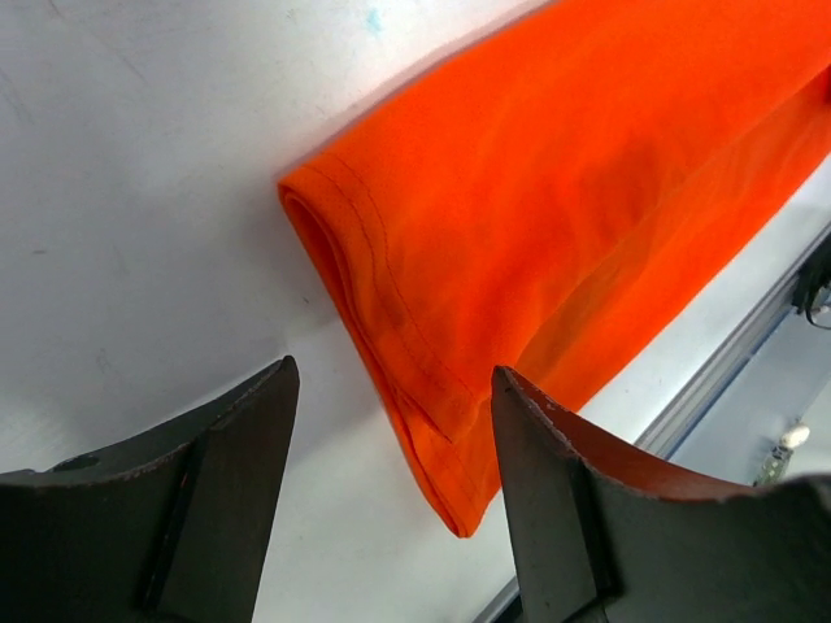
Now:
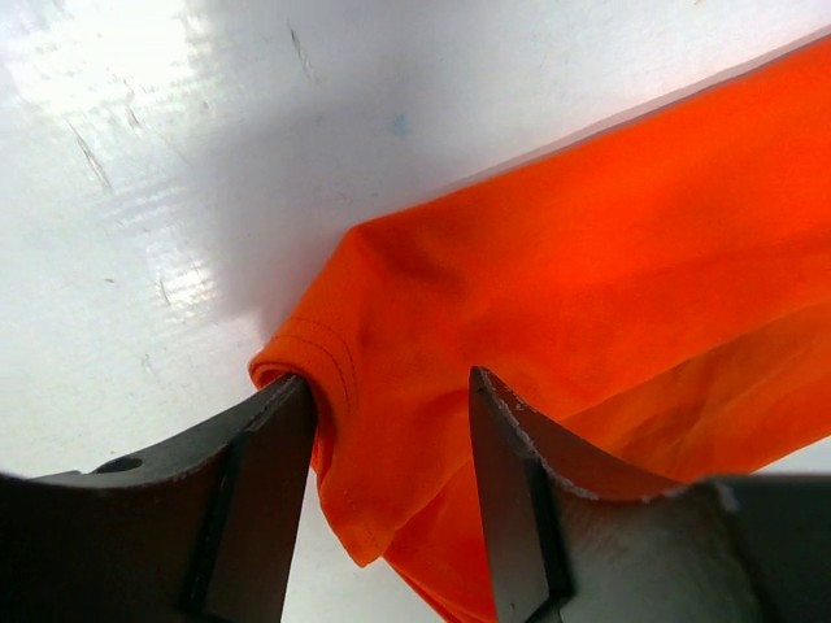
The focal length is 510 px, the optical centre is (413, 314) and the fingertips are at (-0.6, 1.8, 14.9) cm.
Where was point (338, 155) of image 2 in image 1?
[313, 58]
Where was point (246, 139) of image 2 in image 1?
[211, 40]
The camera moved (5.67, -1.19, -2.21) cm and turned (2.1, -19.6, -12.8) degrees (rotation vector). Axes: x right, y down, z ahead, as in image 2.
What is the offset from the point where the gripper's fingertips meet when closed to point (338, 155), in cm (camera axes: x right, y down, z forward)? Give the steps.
In image 1: (313, 58)
Lens distortion: small
Corrected for the turn = (313, 58) rotated by (-2.1, 19.6, 12.8) degrees = (545, 82)
Shift in x = 545 − 338 = 207 px
Pixels from centre = 545 − 413 = 132 px
Depth = (focal length × move right − pixels from centre × move ahead) / shift = (510 × 5.67 − 132 × (-2.21)) / 207 = (2891.7 − (-291.72)) / 207 = 3183.42 / 207 = 15.4 cm
Right of the camera = (x − centre x) × depth / focal length = (338 − 413) × 15.4 / 510 = -2.3 cm
Down from the camera = (y − centre y) × depth / focal length = (155 − 314) × 15.4 / 510 = -4.8 cm
Offset = (right, down, depth) − fingertips = (-2.3, -4.8, 15.4) − (-0.6, 1.8, 14.9) = (-1.7, -6.6, 0.5) cm
Would closing now pinch that exact spot? no
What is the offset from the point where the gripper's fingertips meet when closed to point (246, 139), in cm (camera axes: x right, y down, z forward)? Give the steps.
In image 1: (211, 40)
Lens distortion: small
Corrected for the turn = (211, 40) rotated by (-2.1, 19.6, 12.8) degrees = (453, 60)
Shift in x = 453 − 246 = 207 px
Pixels from centre = 453 − 413 = 40 px
Depth = (focal length × move right − pixels from centre × move ahead) / shift = (510 × 5.67 − 40 × (-2.21)) / 207 = (2891.7 − (-88.4)) / 207 = 2980.1 / 207 = 14.4 cm
Right of the camera = (x − centre x) × depth / focal length = (246 − 413) × 14.4 / 510 = -4.7 cm
Down from the camera = (y − centre y) × depth / focal length = (139 − 314) × 14.4 / 510 = -4.9 cm
Offset = (right, down, depth) − fingertips = (-4.7, -4.9, 14.4) − (-0.6, 1.8, 14.9) = (-4.1, -6.7, -0.5) cm
Would closing now pinch that exact spot? no
